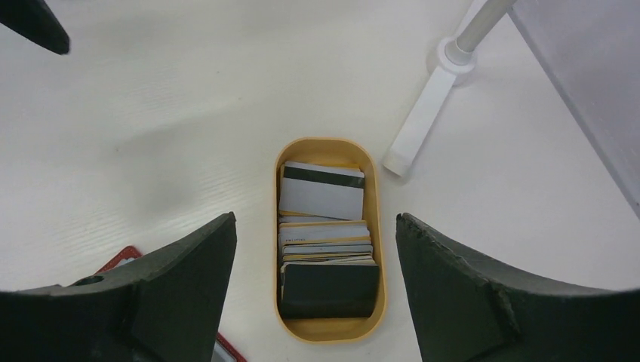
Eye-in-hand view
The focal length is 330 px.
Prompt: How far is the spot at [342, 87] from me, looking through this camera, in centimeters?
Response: 39.8

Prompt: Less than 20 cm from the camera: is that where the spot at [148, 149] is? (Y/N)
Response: N

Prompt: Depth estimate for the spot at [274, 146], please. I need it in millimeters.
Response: 363

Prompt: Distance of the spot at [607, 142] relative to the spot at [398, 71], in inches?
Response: 11.8

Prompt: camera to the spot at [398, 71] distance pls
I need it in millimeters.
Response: 417

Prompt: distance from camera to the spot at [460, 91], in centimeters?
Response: 42.3

